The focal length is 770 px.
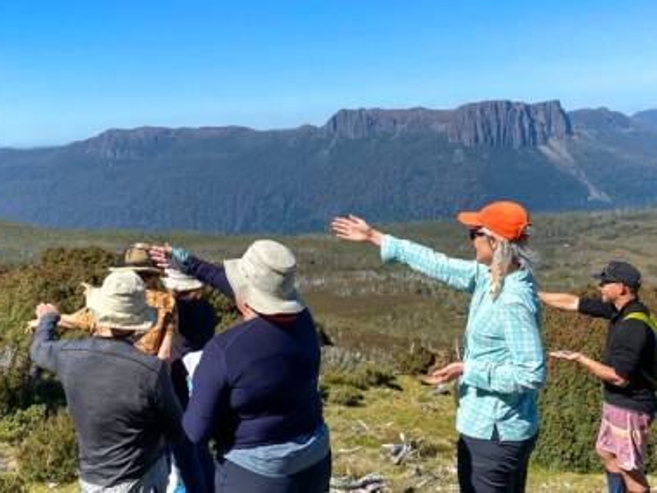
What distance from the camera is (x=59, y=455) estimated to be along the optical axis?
23.2ft

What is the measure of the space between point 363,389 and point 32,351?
32.0 feet

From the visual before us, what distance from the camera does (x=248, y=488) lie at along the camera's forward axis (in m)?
3.46

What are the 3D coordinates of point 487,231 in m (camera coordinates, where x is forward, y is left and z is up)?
(3.95, -0.80, 0.07)

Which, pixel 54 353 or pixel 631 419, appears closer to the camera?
pixel 54 353

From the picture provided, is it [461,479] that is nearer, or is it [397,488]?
[461,479]

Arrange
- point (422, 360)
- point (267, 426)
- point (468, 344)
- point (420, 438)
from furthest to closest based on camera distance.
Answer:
1. point (422, 360)
2. point (420, 438)
3. point (468, 344)
4. point (267, 426)

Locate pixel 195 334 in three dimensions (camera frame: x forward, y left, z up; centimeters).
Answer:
(503, 89, -58)

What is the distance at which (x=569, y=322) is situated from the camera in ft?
31.2

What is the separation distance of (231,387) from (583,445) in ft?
20.9

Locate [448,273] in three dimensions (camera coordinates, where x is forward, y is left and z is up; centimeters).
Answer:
(433, -66, -15)

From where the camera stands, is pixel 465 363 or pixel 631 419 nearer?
pixel 465 363

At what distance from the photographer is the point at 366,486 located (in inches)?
283

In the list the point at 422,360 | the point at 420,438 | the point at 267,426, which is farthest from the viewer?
the point at 422,360

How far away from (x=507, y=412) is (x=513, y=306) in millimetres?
546

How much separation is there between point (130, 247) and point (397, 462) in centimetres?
462

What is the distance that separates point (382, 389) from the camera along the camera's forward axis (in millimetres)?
13511

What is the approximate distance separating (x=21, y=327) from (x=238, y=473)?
32.0ft

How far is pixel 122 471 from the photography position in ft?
12.8

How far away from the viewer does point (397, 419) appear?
11030 mm

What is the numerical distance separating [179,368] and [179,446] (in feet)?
1.70

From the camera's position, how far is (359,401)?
12187mm

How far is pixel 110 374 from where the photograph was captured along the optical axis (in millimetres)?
3667
